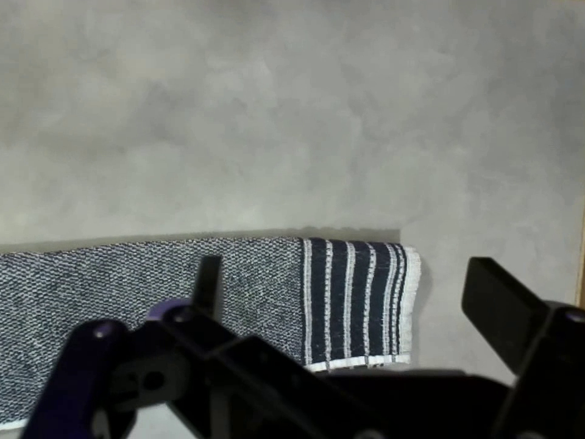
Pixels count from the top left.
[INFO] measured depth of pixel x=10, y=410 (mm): 353
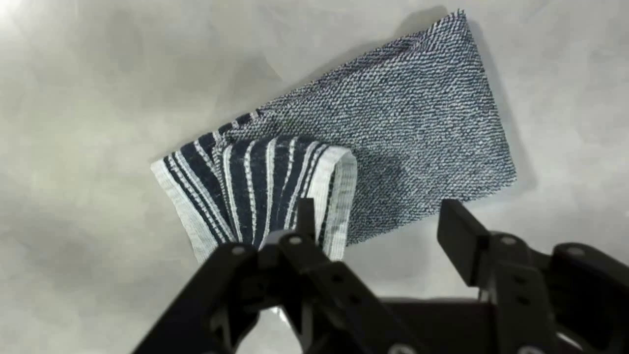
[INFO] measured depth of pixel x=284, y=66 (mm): 326
